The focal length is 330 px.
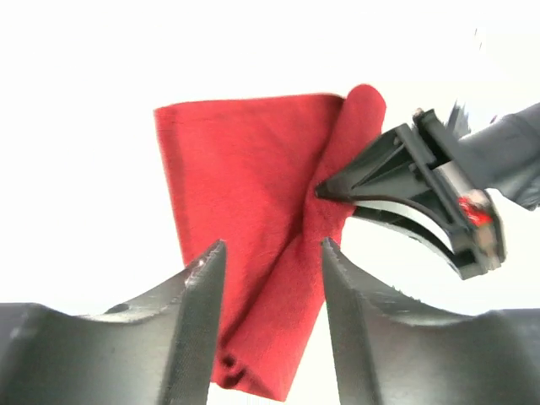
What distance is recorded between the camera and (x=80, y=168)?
0.548 ft

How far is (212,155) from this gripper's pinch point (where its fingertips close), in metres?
0.098

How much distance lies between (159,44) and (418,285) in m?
0.389

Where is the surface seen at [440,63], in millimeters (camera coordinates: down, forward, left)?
(-210, 489, -248)

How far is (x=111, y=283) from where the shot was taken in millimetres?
175

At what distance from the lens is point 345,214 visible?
0.270m

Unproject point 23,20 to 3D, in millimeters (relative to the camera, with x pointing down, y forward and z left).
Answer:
(-85, 153, 117)

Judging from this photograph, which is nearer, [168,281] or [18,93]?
[168,281]

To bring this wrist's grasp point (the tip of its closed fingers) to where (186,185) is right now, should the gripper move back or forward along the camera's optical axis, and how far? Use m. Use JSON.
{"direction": "forward", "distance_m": 0.059}

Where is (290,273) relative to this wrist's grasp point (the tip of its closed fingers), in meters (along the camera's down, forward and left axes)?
(0.034, 0.099, -0.014)

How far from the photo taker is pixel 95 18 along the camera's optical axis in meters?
0.173

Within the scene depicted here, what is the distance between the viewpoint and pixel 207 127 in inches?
8.67

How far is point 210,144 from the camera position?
0.222 meters

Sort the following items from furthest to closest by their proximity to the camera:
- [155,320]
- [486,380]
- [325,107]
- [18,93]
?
[325,107] → [18,93] → [155,320] → [486,380]

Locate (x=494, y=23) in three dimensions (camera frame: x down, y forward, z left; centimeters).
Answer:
(-31.6, 57.2, -38.3)

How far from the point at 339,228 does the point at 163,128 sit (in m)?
0.153

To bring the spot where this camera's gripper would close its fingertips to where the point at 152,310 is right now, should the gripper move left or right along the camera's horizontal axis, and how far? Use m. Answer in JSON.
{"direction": "left", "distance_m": 0.026}

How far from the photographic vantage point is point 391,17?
0.391m

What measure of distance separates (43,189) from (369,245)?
0.285 meters

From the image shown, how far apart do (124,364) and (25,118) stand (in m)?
0.153

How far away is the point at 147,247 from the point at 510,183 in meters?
0.218

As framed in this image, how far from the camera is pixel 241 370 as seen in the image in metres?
0.220

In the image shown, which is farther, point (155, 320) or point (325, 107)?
point (325, 107)

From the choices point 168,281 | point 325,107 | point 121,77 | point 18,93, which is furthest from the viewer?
point 325,107

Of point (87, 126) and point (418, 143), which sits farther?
point (418, 143)

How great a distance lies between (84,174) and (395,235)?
0.322m

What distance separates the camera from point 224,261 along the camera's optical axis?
117 mm
